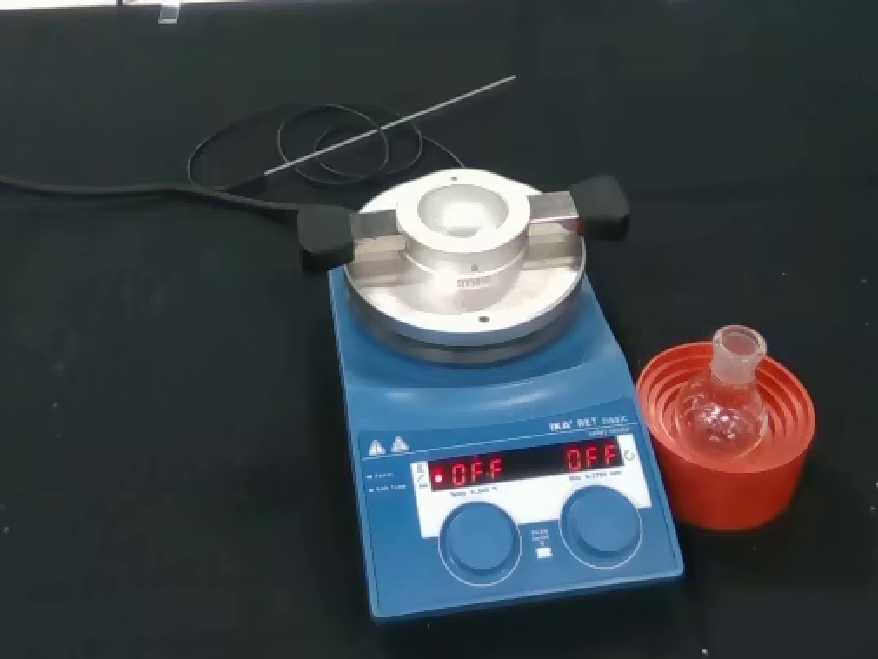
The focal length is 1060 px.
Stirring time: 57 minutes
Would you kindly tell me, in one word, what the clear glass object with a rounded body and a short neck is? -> Flask
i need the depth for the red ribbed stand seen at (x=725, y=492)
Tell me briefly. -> 56.1 cm from the camera.
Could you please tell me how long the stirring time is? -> 57 minutes
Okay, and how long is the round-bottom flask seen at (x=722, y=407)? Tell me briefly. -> around 7.5 cm
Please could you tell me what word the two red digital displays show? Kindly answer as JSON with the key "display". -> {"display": "OFF"}
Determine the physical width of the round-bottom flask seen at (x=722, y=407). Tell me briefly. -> The round-bottom flask seen at (x=722, y=407): about 4.1 cm.
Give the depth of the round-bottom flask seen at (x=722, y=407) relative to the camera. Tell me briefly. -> 57.4 cm or so.
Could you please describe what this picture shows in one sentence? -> A blue IKA hotplate stirrer with a round metal heating block on top sits on a black surface, with a thin metal probe behind it and a glass flask in a red ribbed stand to its right.
